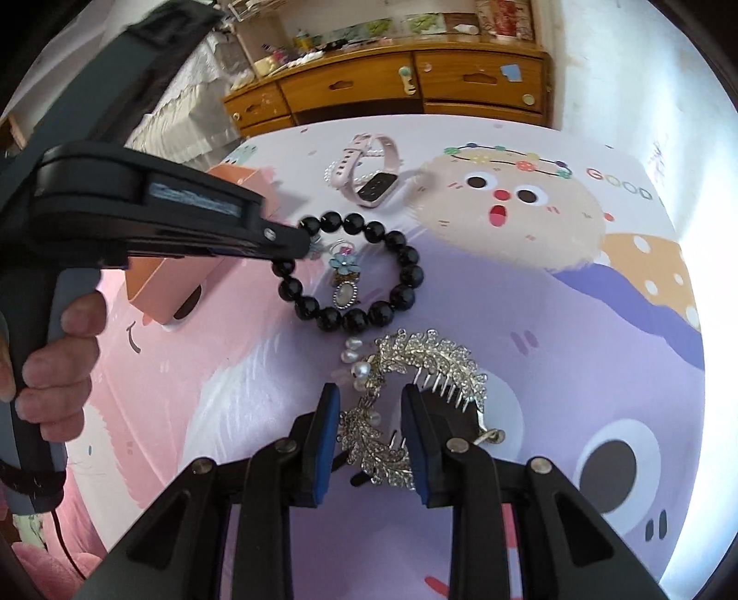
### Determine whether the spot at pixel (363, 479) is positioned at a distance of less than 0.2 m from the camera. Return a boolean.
true

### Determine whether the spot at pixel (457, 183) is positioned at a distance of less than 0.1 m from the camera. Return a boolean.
false

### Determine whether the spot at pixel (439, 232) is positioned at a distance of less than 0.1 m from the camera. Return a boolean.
false

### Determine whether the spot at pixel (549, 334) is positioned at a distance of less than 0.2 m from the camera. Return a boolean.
true

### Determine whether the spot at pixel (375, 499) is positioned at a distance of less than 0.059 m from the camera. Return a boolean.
false

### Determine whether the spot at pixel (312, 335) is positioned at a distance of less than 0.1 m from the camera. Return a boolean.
false

